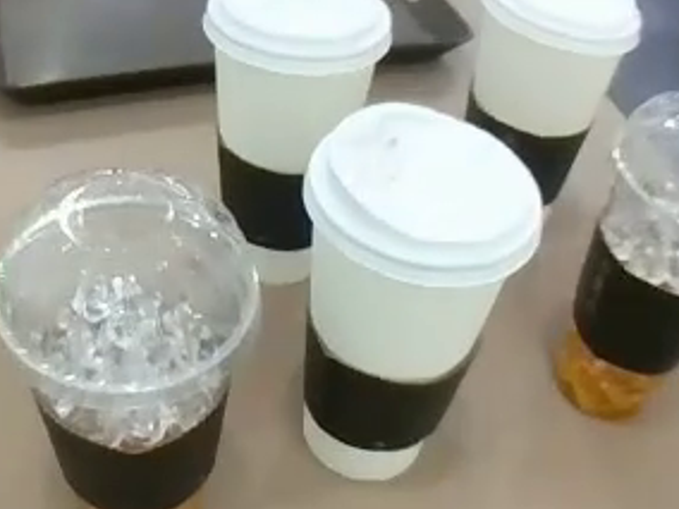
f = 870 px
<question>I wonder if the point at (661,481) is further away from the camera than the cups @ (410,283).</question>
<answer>yes</answer>
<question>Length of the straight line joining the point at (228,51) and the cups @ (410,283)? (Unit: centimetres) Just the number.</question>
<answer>15.6</answer>
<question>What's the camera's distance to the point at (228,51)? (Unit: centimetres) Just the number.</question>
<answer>38.5</answer>
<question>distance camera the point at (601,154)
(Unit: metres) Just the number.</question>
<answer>0.638</answer>
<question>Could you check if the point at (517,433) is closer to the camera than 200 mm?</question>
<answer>no</answer>
